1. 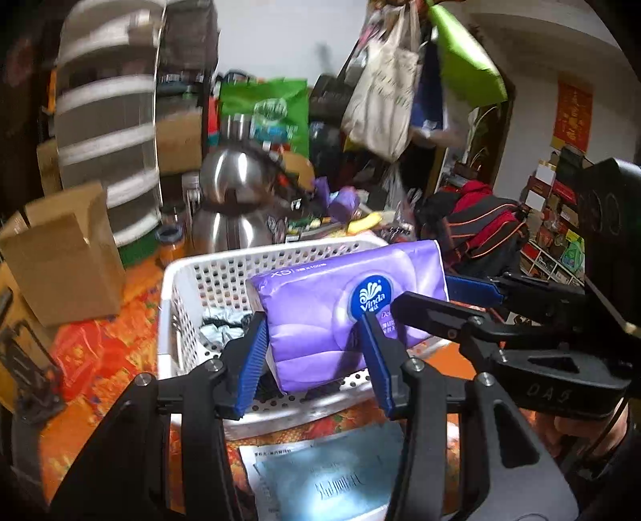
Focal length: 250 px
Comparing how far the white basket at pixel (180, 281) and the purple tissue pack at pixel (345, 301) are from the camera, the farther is the white basket.
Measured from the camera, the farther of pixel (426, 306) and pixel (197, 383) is pixel (426, 306).
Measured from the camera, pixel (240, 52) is 35 inches away.
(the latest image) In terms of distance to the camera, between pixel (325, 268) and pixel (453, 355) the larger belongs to pixel (453, 355).
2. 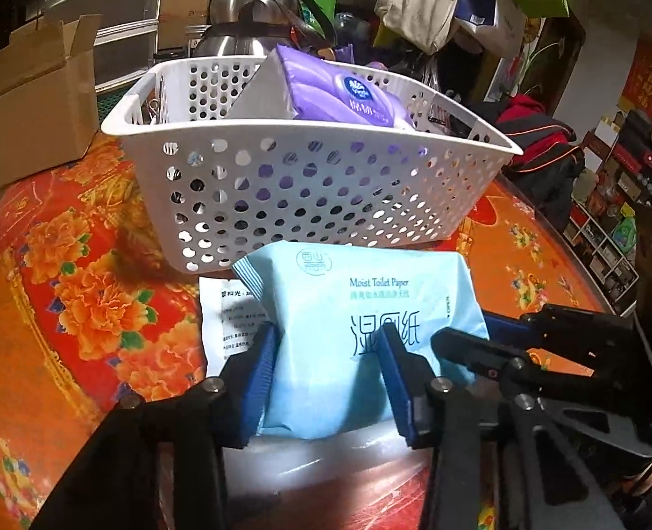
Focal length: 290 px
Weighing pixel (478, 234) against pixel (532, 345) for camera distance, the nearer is pixel (532, 345).
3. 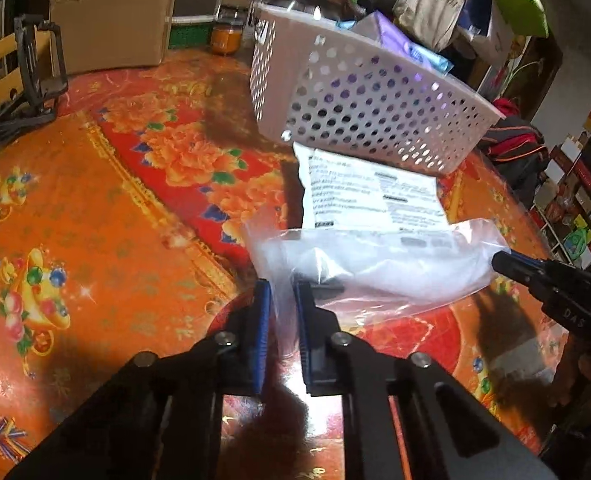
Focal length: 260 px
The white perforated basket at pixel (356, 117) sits 8 inches from the camera.
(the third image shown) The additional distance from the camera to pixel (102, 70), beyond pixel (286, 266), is 5 inches.
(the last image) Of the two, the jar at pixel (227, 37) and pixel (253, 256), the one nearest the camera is pixel (253, 256).
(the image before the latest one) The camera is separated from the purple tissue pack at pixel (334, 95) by 5 inches.
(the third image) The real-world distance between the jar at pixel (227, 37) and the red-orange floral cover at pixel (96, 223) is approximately 17 inches.
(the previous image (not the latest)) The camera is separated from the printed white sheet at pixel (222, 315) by 7 inches.
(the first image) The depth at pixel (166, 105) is 23 inches.
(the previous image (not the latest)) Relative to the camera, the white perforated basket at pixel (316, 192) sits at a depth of 6 inches.
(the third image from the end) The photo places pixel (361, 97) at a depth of 26 inches.
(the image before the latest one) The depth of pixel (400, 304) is 5 inches.
